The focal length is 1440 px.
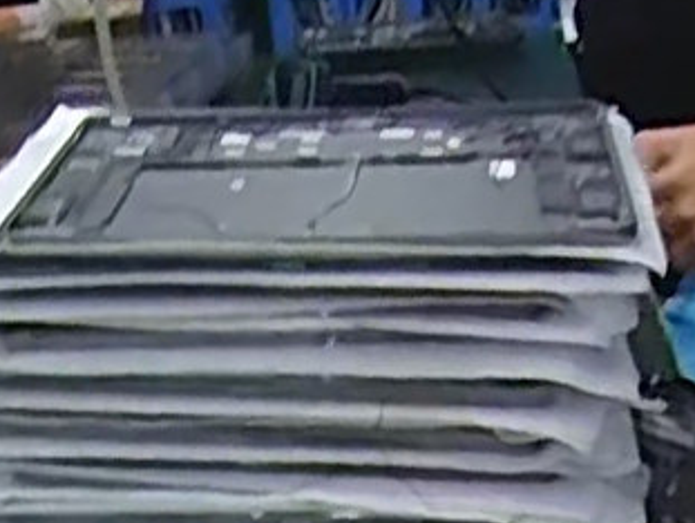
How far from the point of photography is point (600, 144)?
640mm

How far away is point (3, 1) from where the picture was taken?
6.391 feet

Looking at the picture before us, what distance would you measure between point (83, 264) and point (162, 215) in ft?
0.158

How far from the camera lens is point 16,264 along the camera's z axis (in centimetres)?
57.2

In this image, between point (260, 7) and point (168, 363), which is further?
point (260, 7)

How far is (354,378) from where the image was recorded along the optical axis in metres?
0.571

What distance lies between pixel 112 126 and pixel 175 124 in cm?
3.3

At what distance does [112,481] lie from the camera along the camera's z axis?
600 mm

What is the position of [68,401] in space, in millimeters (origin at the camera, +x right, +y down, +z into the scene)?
(-116, 58, 591)

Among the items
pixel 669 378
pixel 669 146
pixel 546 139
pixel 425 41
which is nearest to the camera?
pixel 546 139

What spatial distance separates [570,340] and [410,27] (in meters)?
1.205

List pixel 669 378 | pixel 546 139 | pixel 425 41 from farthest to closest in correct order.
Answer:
1. pixel 425 41
2. pixel 669 378
3. pixel 546 139

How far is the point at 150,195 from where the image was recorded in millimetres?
627

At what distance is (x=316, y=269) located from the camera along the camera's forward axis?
0.556m

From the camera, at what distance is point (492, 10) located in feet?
5.700

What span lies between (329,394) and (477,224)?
3.48 inches

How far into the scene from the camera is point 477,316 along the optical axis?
0.559 m

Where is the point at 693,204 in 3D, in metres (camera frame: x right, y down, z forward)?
(0.243, -0.040, 1.053)

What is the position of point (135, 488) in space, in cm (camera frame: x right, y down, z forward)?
(-8.9, 9.5, 60.0)

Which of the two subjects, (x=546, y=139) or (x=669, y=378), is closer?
(x=546, y=139)

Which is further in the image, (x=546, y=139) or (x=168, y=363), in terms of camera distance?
(x=546, y=139)

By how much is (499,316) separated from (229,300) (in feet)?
0.342

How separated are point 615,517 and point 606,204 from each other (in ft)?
0.401
